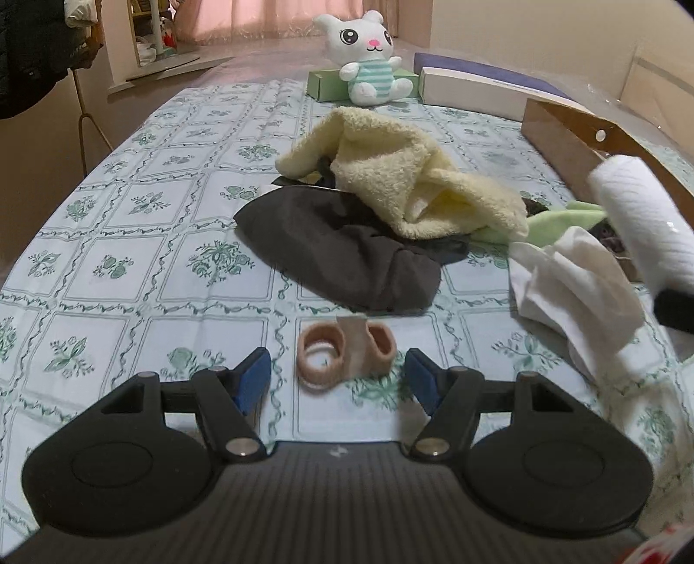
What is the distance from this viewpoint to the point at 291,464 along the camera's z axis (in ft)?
0.18

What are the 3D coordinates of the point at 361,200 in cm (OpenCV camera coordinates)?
(1.6, -5.1, 21.7)

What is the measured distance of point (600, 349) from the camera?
0.15 metres

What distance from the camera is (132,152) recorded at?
1.174ft

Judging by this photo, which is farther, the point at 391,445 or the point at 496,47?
the point at 496,47

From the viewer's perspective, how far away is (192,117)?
444mm

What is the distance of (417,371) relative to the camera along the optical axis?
0.410ft

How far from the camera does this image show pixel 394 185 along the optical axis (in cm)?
19.4

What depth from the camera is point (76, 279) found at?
0.682ft

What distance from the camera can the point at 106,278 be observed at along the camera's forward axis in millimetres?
211

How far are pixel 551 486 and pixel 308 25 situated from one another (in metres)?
2.17

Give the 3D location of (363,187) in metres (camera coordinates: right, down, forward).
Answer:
(0.017, -0.058, 0.207)

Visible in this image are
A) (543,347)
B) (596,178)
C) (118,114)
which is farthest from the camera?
(118,114)

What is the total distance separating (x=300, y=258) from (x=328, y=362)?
7.1cm

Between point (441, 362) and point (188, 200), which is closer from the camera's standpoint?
point (441, 362)

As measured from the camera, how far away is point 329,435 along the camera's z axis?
0.473 ft

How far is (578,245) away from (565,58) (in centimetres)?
163.4

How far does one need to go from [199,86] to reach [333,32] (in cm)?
35.7

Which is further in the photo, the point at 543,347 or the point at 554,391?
the point at 543,347

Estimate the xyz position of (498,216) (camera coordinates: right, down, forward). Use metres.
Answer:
(0.114, -0.042, 0.209)

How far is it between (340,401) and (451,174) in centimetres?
16.0

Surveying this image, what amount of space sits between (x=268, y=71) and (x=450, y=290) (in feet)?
2.39

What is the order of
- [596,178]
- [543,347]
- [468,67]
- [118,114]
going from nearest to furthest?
1. [596,178]
2. [543,347]
3. [468,67]
4. [118,114]
